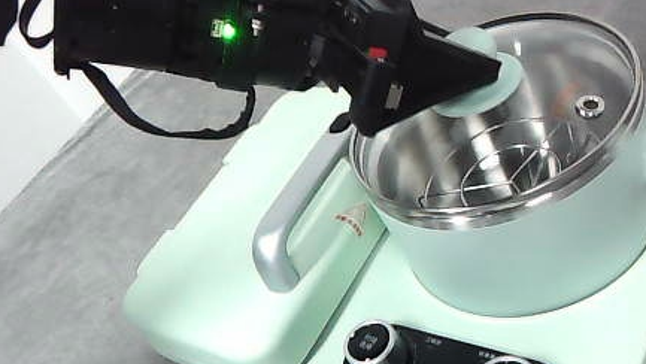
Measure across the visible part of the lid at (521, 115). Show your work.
True size ≈ 15.0 cm
Endpoints: (400, 218), (618, 34)
Size in the image = sqrt((618 - 400)^2 + (218 - 34)^2) = 285 px
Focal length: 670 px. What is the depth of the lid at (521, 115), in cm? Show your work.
Depth = focal length * true size / size in the image = 670 * 15.0 / 285 = 35.3 cm
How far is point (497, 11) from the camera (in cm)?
70.0
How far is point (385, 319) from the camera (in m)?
0.422
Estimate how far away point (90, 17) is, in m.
0.274
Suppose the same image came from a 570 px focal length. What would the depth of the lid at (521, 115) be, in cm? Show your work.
Depth = focal length * true size / size in the image = 570 * 15.0 / 285 = 30.0 cm
